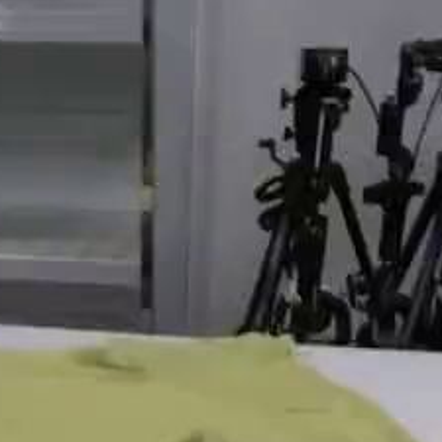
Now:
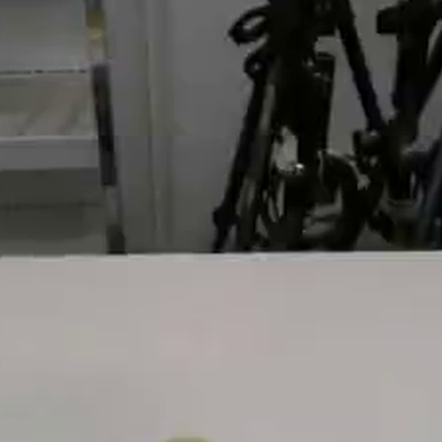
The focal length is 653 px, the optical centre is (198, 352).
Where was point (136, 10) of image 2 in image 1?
[184, 171]
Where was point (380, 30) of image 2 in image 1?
[366, 200]
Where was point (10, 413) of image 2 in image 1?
[61, 407]
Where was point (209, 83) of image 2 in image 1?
[239, 229]
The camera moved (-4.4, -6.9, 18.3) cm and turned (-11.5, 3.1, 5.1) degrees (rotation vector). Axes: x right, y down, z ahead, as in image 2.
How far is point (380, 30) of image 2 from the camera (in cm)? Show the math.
Same point in image 1: (366, 200)
Lens distortion: small
With the camera's turn undone = (366, 200) rotated by (11.5, -3.1, -5.1) degrees = (319, 42)
Parallax in x = 319 - 380 = -61 px
Pixels from centre = 319 - 198 = 121 px
Depth = (focal length * move right - pixels from centre * move ahead) / parallax = (653 * (-4.4) - 121 * 18.3) / (-61) = (-2873.2 - 2214.3) / (-61) = -5087.5 / (-61) = 83.4 cm
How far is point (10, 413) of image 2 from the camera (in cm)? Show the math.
Same point in image 1: (61, 407)
Lens distortion: small
With the camera's turn undone = (61, 407) rotated by (11.5, -3.1, -5.1) degrees = (23, 289)
Parallax in y = 289 - 413 = -124 px
Pixels from centre = 289 - 352 = -63 px
Depth = (focal length * move down - pixels from centre * move ahead) / parallax = (653 * (-6.9) - (-63) * 18.3) / (-124) = (-4505.7 - (-1152.9)) / (-124) = -3352.8 / (-124) = 27.0 cm
